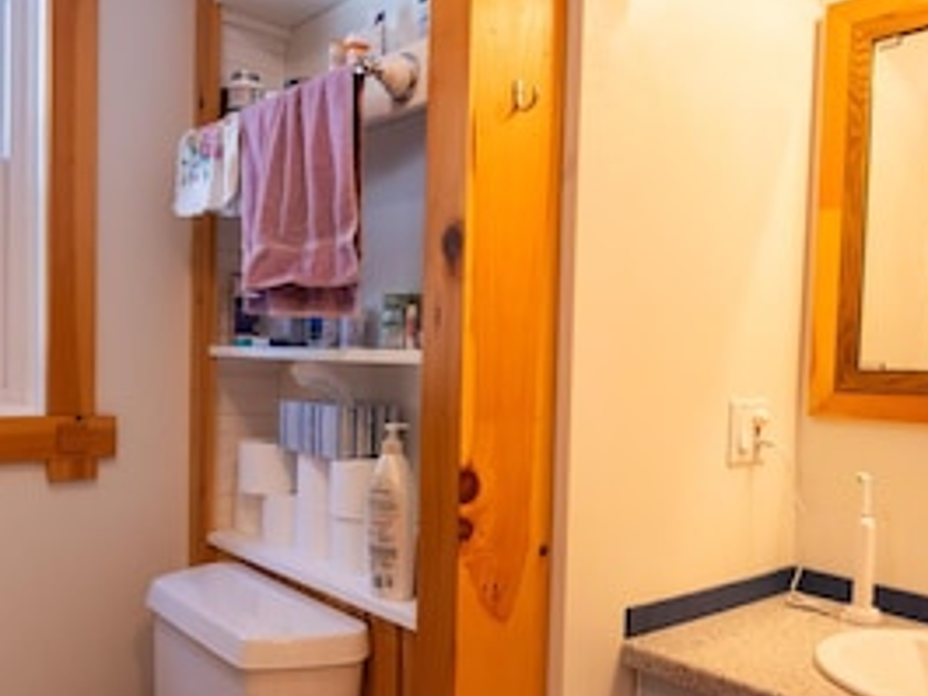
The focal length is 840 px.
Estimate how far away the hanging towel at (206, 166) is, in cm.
169.3
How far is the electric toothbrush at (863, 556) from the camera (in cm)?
146.5
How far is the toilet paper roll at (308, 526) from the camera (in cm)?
159.1
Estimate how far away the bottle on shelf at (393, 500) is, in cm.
134.5
